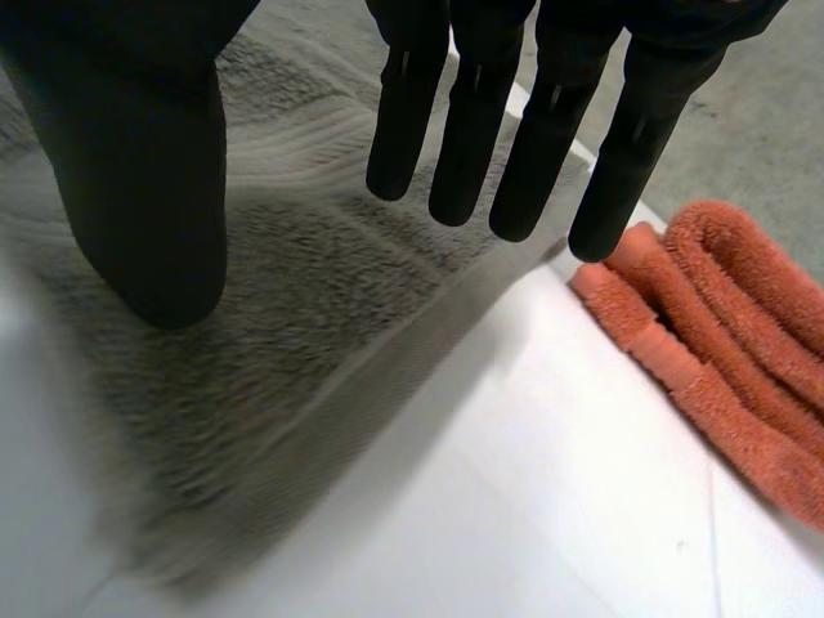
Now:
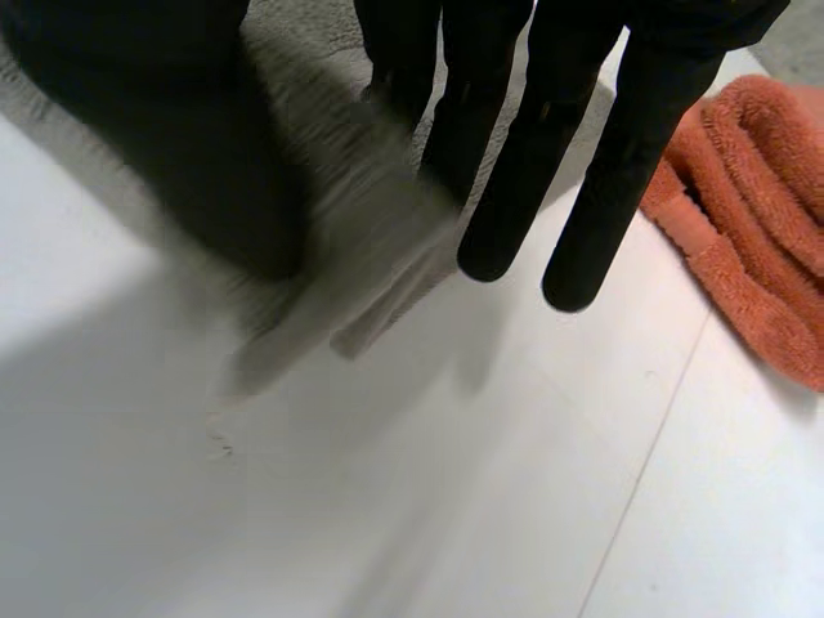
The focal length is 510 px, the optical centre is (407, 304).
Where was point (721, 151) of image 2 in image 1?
[690, 274]
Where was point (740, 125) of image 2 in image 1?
[703, 248]
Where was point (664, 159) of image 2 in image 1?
[631, 284]
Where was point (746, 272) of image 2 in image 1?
[742, 405]
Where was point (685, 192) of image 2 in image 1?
[657, 320]
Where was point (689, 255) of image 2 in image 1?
[673, 389]
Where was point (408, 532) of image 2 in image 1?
out of view
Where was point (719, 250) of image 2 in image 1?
[709, 382]
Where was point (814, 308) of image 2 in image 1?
[823, 443]
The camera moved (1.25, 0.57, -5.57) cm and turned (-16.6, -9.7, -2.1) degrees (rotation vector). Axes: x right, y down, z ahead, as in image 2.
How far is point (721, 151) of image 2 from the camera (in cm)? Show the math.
Match in image 1: (690, 274)
Lens distortion: small
Without the rotation = (690, 274) rotated by (16.6, 9.7, 2.1) degrees = (844, 119)
Parallax in x = 844 - 721 = 123 px
Pixels from centre = 844 - 407 = 437 px
Depth = (focal length · move right - pixels from centre · move ahead) / parallax = (510 · 1.25 - 437 · (-5.57)) / 123 = (637.5 - (-2434.09)) / 123 = 3071.59 / 123 = 25.0 cm
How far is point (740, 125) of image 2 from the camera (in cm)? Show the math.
Match in image 1: (703, 248)
Lens distortion: small
Without the rotation = (703, 248) rotated by (16.6, 9.7, 2.1) degrees = (870, 85)
Parallax in x = 870 - 740 = 130 px
Pixels from centre = 870 - 407 = 463 px
Depth = (focal length · move right - pixels from centre · move ahead) / parallax = (510 · 1.25 - 463 · (-5.57)) / 130 = (637.5 - (-2578.91)) / 130 = 3216.41 / 130 = 24.7 cm
